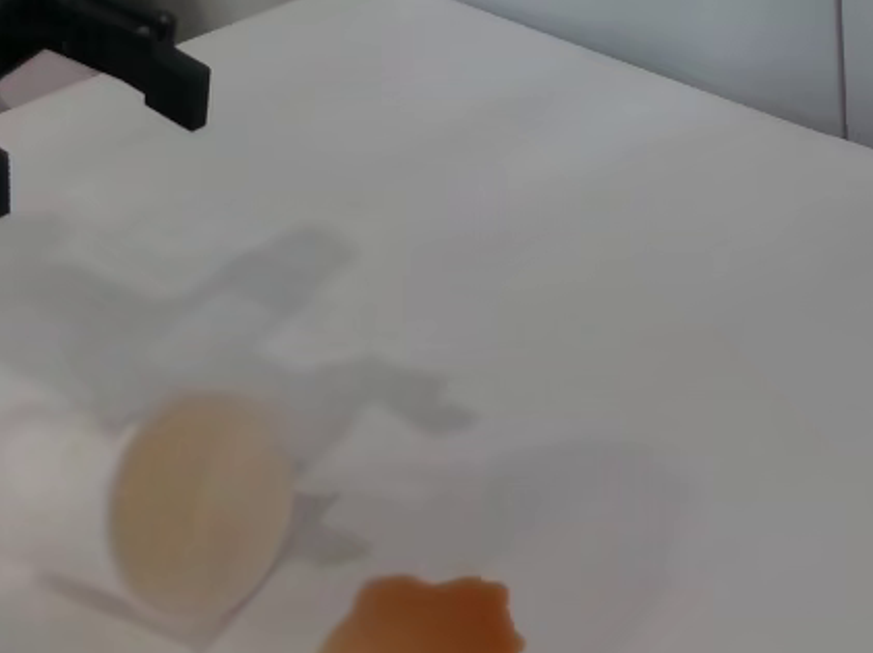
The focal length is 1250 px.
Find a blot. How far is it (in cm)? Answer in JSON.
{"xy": [417, 641], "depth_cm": 37.1}
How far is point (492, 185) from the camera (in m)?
0.605
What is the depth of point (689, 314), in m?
0.491
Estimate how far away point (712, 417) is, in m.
0.437
